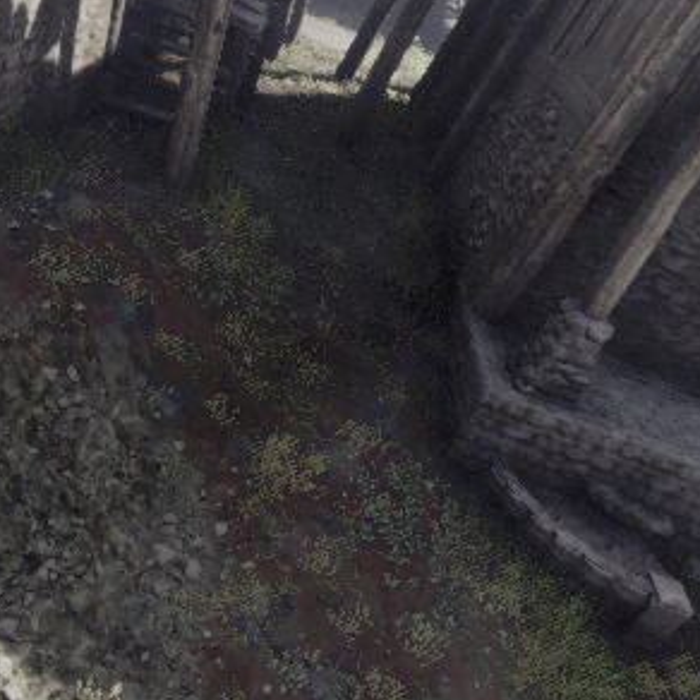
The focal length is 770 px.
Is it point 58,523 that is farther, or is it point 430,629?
point 430,629

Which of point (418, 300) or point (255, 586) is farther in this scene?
point (418, 300)

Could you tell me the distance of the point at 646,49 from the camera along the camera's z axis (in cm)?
1021

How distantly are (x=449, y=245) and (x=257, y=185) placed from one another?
12.1 feet

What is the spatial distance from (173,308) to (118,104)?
4.48 m

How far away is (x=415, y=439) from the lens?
418 inches

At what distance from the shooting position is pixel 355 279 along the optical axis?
12.4m

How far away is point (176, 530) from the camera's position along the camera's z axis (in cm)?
808

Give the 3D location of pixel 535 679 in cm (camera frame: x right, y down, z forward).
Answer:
(184, 343, 859)

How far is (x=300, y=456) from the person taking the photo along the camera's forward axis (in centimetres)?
956

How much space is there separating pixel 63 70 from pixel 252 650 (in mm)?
8227

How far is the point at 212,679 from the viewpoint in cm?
720

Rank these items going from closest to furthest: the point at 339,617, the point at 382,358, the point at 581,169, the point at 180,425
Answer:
the point at 339,617
the point at 180,425
the point at 581,169
the point at 382,358

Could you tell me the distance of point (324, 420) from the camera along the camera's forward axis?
10.2 meters

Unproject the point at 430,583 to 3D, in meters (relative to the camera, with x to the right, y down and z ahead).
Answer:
(0.83, 2.64, 9.10)

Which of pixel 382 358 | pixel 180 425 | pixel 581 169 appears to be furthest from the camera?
pixel 382 358

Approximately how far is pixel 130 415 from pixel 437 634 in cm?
408

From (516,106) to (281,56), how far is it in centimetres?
829

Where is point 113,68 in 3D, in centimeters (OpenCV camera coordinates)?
(-396, -470, 1215)

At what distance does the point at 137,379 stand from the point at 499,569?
4809 millimetres

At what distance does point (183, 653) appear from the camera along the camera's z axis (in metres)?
7.23

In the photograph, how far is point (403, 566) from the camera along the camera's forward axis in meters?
9.10
